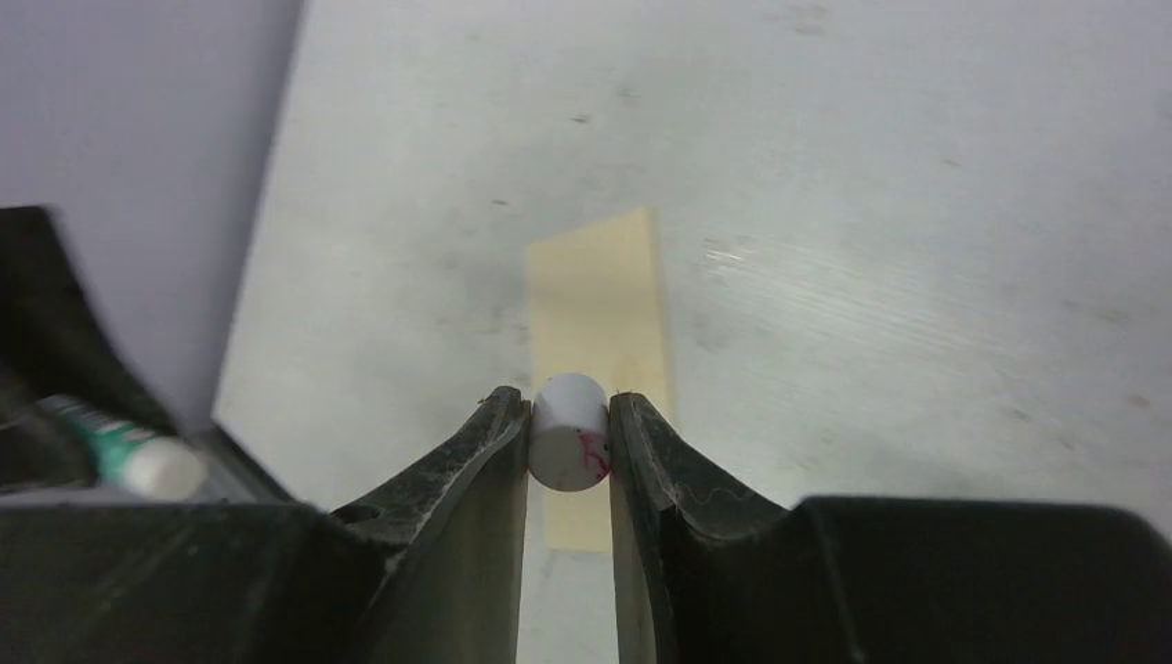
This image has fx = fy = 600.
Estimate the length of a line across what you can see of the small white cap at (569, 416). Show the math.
True size: about 2.9 cm
Edge pixels: (569, 372), (569, 491)
Size in the image = 491 - 372 = 119 px
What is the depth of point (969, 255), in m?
0.29
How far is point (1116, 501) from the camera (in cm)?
24.9
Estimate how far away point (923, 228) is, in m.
0.30
